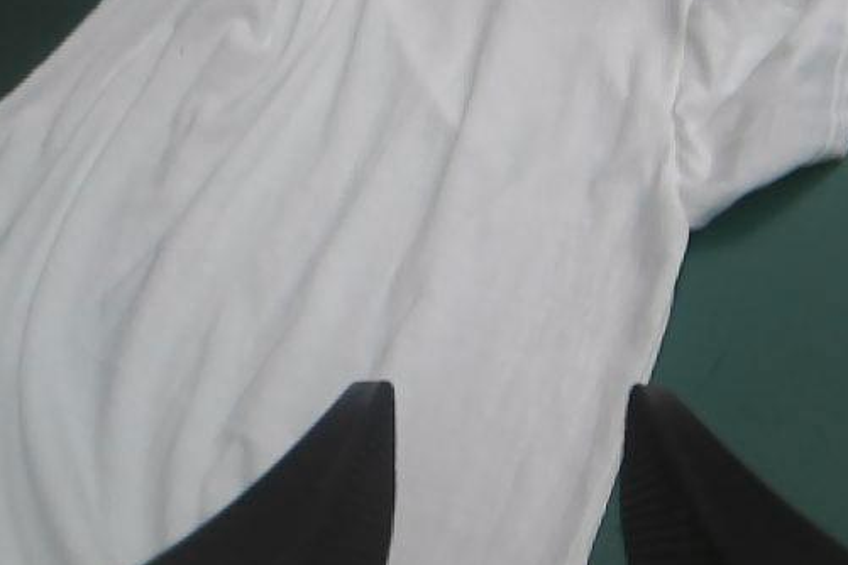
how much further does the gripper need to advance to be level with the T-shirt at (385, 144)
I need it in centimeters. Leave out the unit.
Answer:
32.1
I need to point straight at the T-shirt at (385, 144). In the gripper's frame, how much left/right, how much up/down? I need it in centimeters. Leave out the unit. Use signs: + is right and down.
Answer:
-6.2, 4.3
